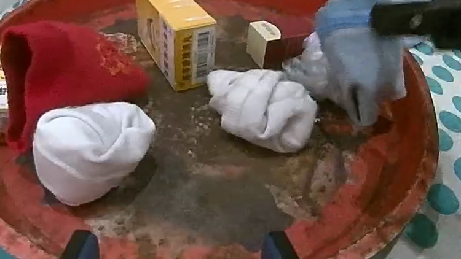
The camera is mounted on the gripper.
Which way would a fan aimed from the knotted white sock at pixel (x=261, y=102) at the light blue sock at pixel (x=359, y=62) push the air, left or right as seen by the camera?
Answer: right
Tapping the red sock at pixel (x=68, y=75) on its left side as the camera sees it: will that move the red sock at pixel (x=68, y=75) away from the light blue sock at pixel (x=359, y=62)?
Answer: no
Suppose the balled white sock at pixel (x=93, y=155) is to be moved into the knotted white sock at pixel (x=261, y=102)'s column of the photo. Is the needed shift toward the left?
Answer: no
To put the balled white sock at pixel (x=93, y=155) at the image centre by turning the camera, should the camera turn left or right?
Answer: left
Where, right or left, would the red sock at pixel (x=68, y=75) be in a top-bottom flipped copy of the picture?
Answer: left
